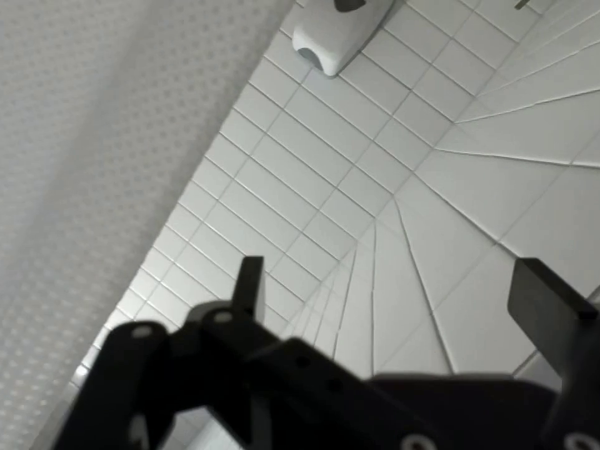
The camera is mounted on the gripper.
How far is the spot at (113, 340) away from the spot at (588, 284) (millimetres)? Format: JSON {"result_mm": 212}
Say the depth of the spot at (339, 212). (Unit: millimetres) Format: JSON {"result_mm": 1137}
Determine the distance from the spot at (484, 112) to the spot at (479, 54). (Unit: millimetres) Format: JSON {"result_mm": 320}
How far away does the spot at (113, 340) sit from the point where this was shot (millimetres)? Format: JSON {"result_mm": 105}
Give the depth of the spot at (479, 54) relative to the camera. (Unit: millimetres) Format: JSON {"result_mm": 1034}
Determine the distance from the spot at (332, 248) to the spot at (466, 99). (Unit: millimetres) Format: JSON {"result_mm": 470}
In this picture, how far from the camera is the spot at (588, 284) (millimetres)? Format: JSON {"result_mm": 217}
